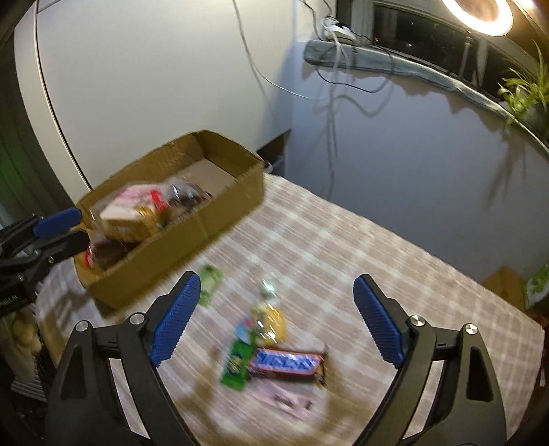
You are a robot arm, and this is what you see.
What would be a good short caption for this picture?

Gripper over small packets beside a cardboard box

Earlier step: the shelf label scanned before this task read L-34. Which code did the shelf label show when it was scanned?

The shelf label read L-34.

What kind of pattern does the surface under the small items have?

It has a faint repeating pattern of pale stripes and small pinkish motifs.

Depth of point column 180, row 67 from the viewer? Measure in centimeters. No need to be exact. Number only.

29

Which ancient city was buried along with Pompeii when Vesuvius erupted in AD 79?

Herculaneum

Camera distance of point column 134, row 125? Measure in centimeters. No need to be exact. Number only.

28

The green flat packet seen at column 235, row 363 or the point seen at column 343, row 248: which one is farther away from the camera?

point seen at column 343, row 248

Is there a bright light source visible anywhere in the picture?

Yes, a glowing ring-shaped light shows at the top right.

